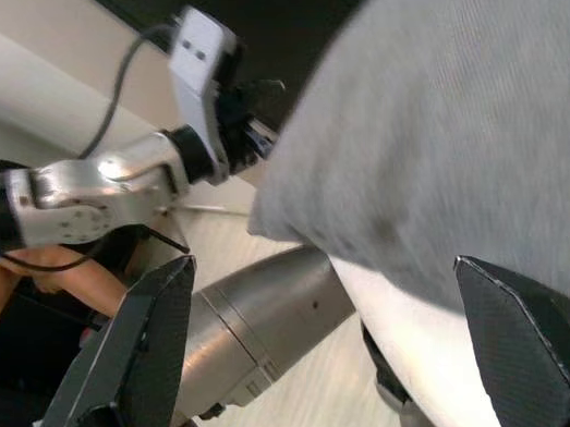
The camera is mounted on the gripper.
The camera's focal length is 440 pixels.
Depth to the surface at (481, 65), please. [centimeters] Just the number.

10.9

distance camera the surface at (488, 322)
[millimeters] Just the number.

91

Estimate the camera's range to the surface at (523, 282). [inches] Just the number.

3.4

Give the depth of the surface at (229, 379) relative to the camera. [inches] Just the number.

12.7

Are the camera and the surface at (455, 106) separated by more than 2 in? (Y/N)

Y.

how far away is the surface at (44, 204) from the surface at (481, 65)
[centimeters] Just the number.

30.1

